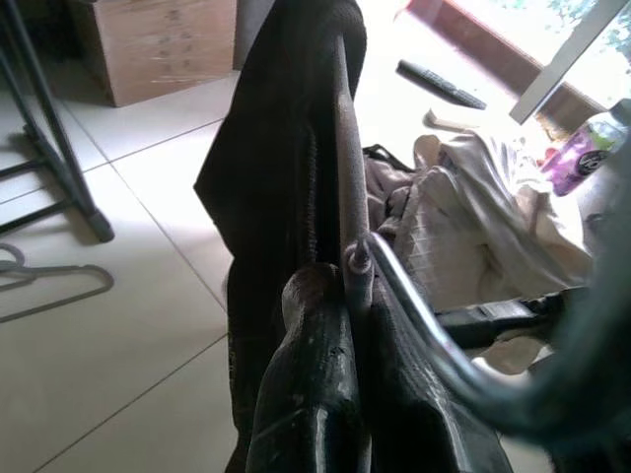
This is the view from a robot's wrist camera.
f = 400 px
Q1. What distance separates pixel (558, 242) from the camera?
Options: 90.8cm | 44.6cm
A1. 44.6cm

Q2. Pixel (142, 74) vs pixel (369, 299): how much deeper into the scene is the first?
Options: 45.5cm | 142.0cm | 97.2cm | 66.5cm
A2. 97.2cm

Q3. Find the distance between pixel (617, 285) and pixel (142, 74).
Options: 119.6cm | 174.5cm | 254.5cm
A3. 119.6cm

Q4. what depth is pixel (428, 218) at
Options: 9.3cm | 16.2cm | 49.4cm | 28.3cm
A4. 49.4cm

